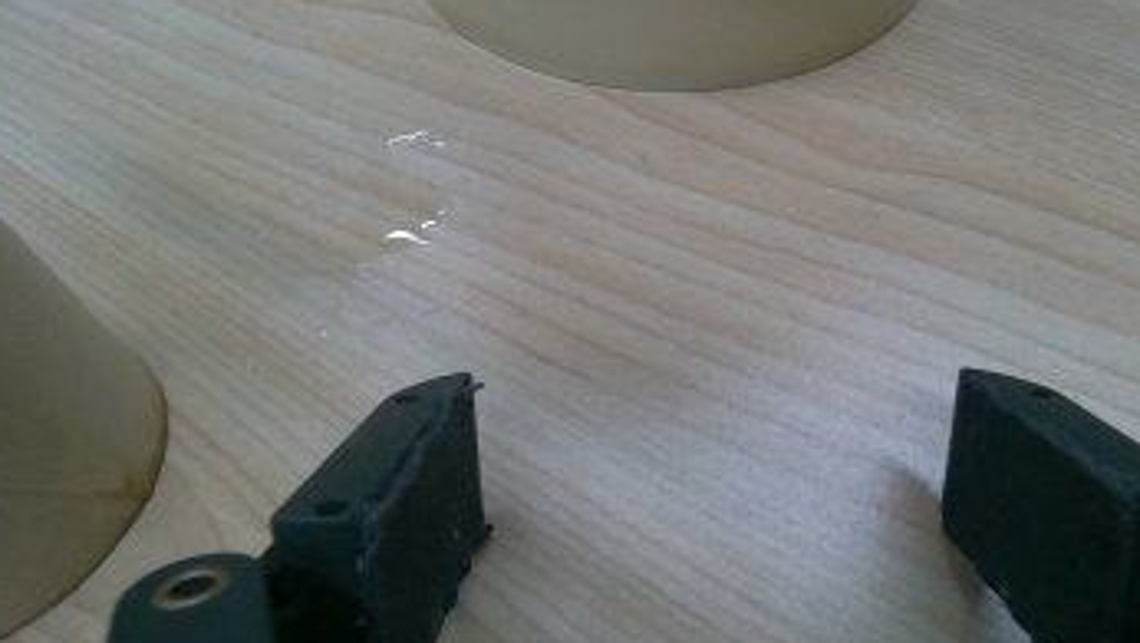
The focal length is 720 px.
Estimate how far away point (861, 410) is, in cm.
11.4
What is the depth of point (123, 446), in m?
0.102
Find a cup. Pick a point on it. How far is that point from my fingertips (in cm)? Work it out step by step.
Where the fingertips would meet: at (711, 407), depth: about 11.2 cm
Cup: at (634, 28), depth: about 14.1 cm
Forward = object depth - fingertip depth = 14.1 - 11.2 = 2.9 cm
Right of the fingertips: about -1.3 cm
Down from the fingertips: about -7.3 cm
Straight-line distance = sqrt(forward^2 + right^2 + down^2) = sqrt(2.9^2 + (-1.3)^2 + (-7.3)^2) = 8.0 cm
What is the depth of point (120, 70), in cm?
15.5
